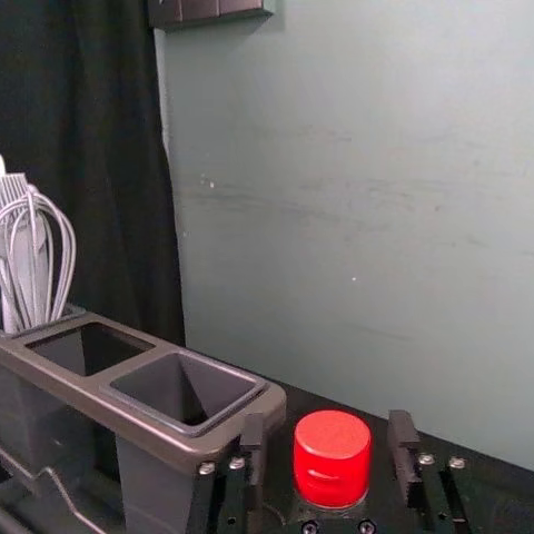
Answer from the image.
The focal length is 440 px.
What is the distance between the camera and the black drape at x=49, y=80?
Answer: Estimated at 764 millimeters.
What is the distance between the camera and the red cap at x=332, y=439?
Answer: Estimated at 159 millimeters.
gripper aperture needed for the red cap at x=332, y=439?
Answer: Something like 27 millimeters.
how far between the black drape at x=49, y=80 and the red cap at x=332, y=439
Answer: Around 849 millimeters, point to point.
